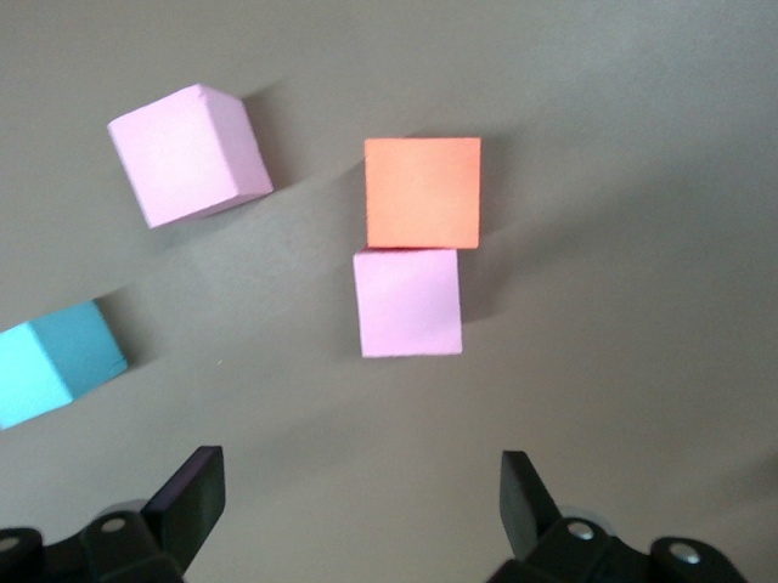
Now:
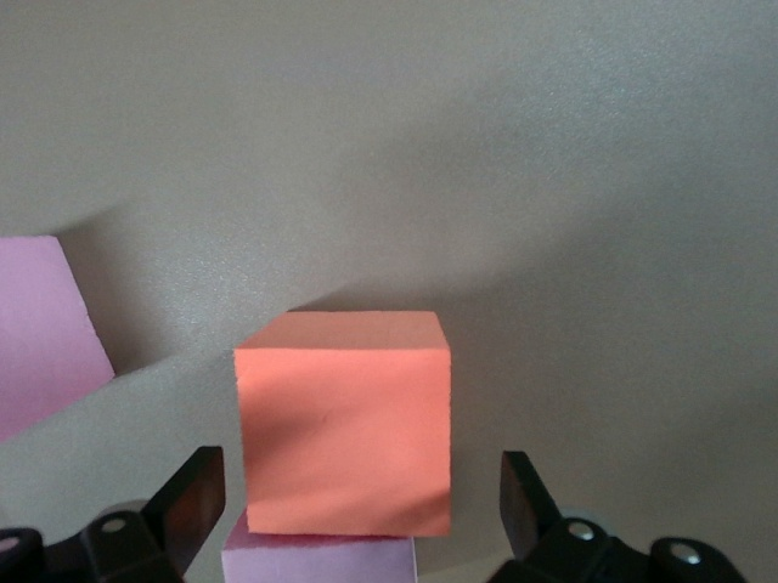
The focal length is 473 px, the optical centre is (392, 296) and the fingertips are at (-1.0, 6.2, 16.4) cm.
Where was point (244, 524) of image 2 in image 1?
[365, 243]
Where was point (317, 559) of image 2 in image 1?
[407, 261]
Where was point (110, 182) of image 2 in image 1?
[277, 64]
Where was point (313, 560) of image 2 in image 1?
[402, 261]
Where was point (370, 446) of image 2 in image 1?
[435, 195]
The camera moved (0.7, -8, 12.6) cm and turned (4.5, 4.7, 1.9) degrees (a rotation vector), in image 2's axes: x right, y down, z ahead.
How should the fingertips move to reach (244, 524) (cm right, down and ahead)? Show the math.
In image 1: (365, 243)
Lens distortion: small
With the camera's turn undone = (365, 243) rotated by (-4.5, -4.7, -1.9) degrees = (325, 282)
Parallax in y = 282 - 524 = -242 px
Pixels from centre = 282 - 296 = -14 px
Depth = (focal length * move down - pixels from centre * move ahead) / parallax = (473 * (-8) - (-14) * 12.6) / (-242) = (-3784 - (-176.4)) / (-242) = -3607.6 / (-242) = 14.9 cm
Right of the camera = (x - centre x) * depth / focal length = (244 - 392) * 14.9 / 473 = -4.7 cm
Down from the camera = (y - centre y) * depth / focal length = (524 - 296) * 14.9 / 473 = 7.2 cm
Offset = (right, down, depth) - fingertips = (-4.7, 7.2, 14.9) - (-1.0, 6.2, 16.4) = (-3.7, 1.0, -1.5) cm
Between the fingers? maybe
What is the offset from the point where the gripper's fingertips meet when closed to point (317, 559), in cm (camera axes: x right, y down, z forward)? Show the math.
In image 1: (407, 261)
Lens distortion: small
With the camera's turn undone = (407, 261) rotated by (-4.5, -4.7, -1.9) degrees = (368, 298)
Parallax in y = 298 - 559 = -261 px
Pixels from centre = 298 - 296 = 2 px
Depth = (focal length * move down - pixels from centre * move ahead) / parallax = (473 * (-8) - 2 * 12.6) / (-261) = (-3784 - 25.2) / (-261) = -3809.2 / (-261) = 14.6 cm
Right of the camera = (x - centre x) * depth / focal length = (317 - 392) * 14.6 / 473 = -2.3 cm
Down from the camera = (y - centre y) * depth / focal length = (559 - 296) * 14.6 / 473 = 8.1 cm
Offset = (right, down, depth) - fingertips = (-2.3, 8.1, 14.6) - (-1.0, 6.2, 16.4) = (-1.3, 1.9, -1.8) cm
Between the fingers? maybe
